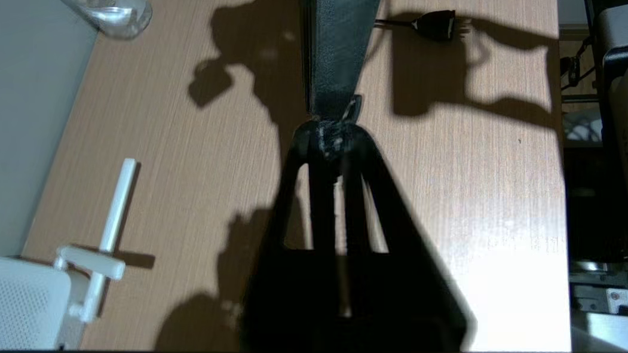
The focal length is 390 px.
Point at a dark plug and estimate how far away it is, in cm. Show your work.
Position in the image: (440, 26)
Opposite edges: (413, 28), (455, 24)
Apparent size = √((455 - 413)² + (28 - 24)²) = 42 px
Real size ≈ 3.7 cm
Distance from the camera = focal length × real size / apparent size = 390 × 3.7 / 42 = 34.4 cm
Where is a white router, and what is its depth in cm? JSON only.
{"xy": [9, 307], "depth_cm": 32.1}
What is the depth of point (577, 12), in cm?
44.2
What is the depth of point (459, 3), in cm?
37.3
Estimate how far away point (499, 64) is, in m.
0.35
